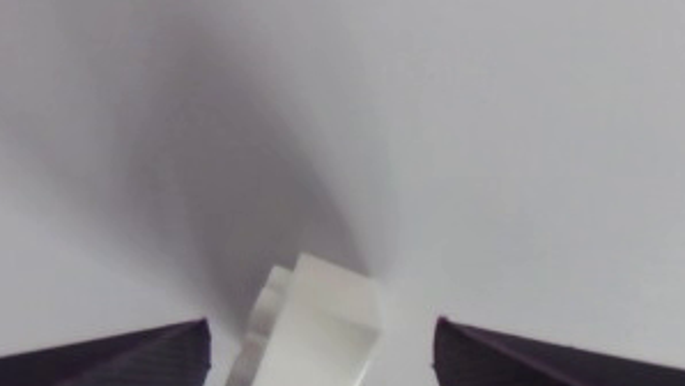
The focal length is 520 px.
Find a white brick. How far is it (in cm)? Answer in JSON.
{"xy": [309, 361], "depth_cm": 9.4}
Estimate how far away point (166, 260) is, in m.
0.125
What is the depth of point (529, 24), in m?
0.112
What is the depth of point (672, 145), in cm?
11.5
